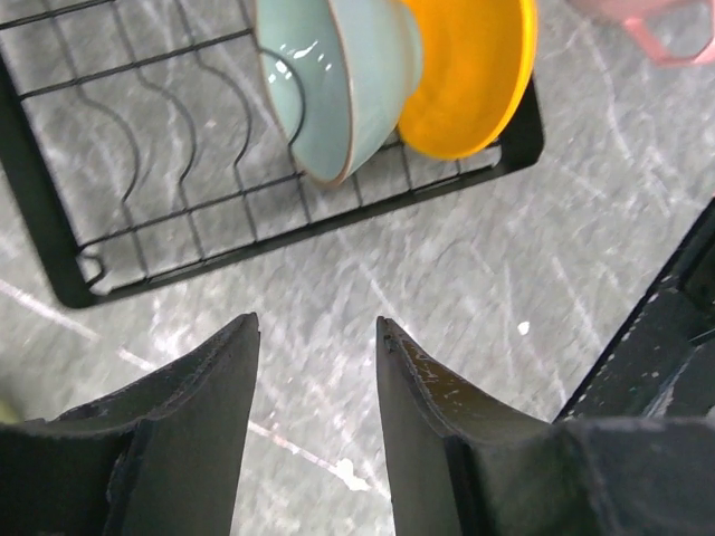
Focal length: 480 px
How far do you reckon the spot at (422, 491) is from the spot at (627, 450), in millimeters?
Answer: roughly 46 millimeters
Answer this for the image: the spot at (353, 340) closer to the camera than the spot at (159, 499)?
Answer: no
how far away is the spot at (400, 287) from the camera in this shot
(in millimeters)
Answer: roughly 354 millimeters
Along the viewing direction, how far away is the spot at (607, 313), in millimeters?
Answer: roughly 394 millimeters
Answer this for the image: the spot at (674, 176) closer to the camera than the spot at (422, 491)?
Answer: no
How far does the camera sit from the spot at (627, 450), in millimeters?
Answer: roughly 33 millimeters
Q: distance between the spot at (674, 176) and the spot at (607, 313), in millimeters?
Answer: roughly 119 millimeters
